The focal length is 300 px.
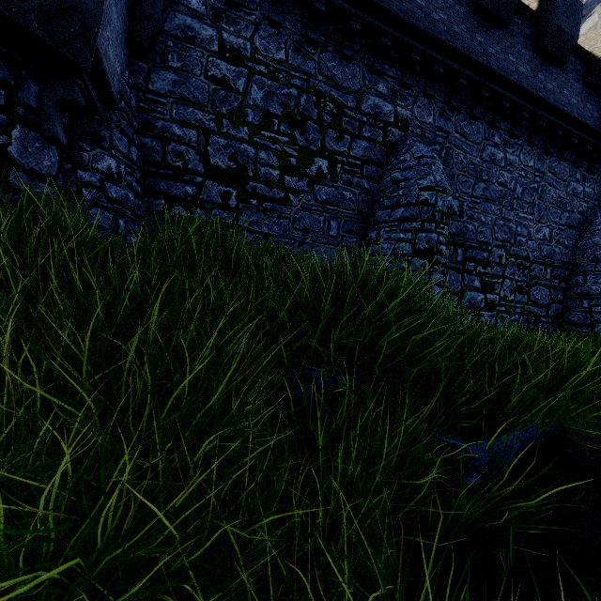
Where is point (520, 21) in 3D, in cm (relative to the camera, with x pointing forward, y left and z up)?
(968, -709, 900)

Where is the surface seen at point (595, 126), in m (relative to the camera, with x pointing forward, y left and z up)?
(11.67, -11.47, 6.77)

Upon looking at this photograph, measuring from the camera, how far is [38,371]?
4.98ft

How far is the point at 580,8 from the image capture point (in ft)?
32.7

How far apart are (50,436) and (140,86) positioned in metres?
7.64

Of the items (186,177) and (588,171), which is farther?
(588,171)

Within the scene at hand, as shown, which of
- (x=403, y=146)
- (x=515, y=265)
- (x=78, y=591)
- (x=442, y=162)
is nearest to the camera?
(x=78, y=591)

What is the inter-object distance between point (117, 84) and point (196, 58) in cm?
216

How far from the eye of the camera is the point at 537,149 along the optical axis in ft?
36.9

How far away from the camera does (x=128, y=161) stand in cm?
577

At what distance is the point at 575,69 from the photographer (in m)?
10.9

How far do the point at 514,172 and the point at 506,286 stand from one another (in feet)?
13.6

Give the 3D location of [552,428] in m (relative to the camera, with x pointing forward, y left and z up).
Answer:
(4.00, -3.36, -1.71)

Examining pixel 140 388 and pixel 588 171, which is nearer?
pixel 140 388

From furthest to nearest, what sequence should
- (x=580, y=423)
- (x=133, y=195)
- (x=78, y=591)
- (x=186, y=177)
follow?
(x=186, y=177) > (x=133, y=195) > (x=580, y=423) > (x=78, y=591)

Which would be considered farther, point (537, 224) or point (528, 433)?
point (537, 224)

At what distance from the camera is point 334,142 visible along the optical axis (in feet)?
26.6

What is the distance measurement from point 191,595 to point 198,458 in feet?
2.28

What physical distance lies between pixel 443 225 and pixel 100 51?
770 centimetres

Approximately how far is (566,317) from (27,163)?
1707 centimetres

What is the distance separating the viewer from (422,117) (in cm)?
912

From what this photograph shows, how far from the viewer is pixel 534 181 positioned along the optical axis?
11.3m

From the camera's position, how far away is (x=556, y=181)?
38.8 ft
